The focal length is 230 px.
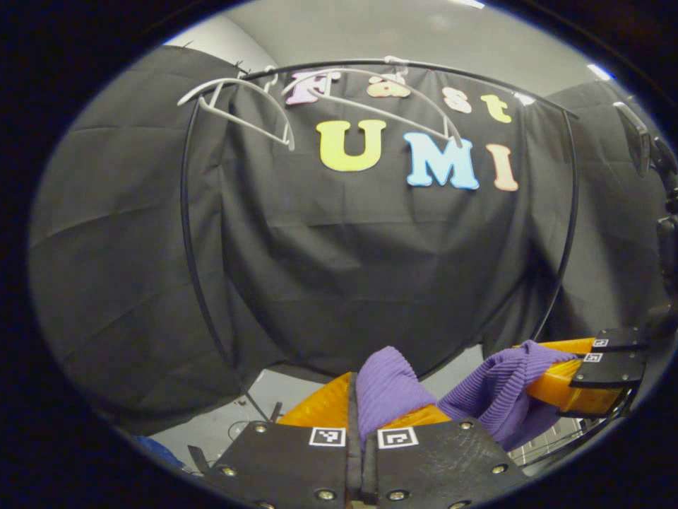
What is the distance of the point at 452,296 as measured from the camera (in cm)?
92.3

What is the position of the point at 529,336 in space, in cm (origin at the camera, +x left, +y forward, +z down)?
(-99.7, 79.7, 49.8)

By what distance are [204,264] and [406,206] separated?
38.17 inches

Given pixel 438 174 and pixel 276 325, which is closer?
pixel 438 174

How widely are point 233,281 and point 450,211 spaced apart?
3.692 feet

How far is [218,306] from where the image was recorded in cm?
100.4

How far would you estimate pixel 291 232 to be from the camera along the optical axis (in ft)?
3.258

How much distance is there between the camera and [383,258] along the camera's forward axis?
3.061 ft

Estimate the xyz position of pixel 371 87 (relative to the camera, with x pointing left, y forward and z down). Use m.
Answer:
(-0.146, 0.889, -1.028)

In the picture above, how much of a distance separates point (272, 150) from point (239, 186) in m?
0.255

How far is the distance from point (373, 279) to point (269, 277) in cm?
49.4

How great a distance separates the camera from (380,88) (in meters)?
0.883

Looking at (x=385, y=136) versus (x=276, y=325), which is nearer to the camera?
(x=385, y=136)

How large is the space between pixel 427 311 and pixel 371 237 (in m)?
0.460

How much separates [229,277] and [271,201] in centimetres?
50.2

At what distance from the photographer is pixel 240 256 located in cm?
103.1

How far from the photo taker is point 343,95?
0.907 meters

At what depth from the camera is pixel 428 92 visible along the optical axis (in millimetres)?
786

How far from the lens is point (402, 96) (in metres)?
0.864

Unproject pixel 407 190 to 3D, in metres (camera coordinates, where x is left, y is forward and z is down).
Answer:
(-0.286, 0.894, -0.311)
